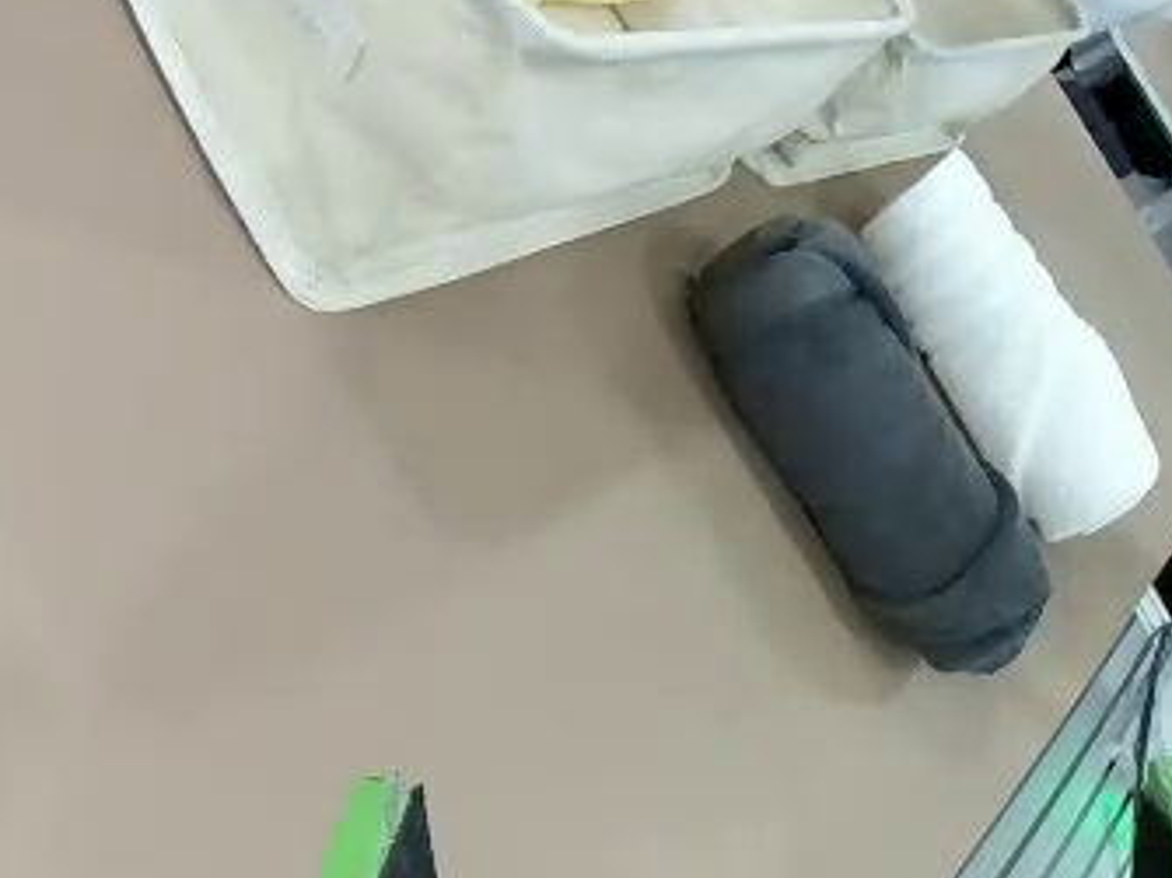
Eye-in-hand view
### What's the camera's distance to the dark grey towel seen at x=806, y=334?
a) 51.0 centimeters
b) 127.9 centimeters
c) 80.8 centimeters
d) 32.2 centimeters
a

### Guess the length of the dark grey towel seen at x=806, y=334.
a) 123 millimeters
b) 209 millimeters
b

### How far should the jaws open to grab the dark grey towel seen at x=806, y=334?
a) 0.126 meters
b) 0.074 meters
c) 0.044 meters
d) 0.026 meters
b

